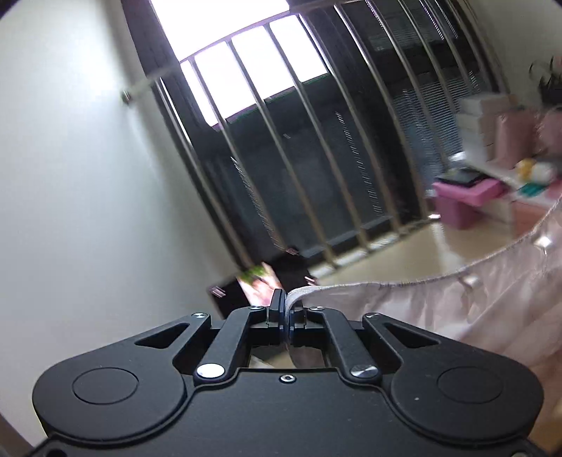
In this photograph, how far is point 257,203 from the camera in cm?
90.3

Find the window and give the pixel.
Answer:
(281, 140)

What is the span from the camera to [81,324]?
307 millimetres

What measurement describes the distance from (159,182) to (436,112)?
1.014 metres

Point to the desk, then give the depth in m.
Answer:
[393,253], 0.808 m

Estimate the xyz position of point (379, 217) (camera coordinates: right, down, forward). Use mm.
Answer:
(343, -54, 943)

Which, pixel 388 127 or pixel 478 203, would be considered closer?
pixel 478 203

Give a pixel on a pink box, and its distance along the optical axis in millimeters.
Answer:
[463, 197], 662 millimeters

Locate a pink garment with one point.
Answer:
[491,299]

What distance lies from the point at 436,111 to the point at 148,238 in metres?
1.043

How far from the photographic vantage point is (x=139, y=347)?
2.47 inches

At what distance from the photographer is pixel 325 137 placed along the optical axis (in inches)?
31.39

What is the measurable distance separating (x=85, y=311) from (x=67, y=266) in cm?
8.2

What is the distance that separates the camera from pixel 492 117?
57.4cm

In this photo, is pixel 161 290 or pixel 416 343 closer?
pixel 416 343

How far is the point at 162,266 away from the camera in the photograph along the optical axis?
615 mm

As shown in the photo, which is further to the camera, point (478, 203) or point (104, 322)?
point (478, 203)

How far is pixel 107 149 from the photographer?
53.8cm

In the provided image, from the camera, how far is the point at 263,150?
0.846m

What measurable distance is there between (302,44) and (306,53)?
0.037 metres

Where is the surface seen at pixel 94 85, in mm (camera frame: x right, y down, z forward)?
(-564, -426, 516)
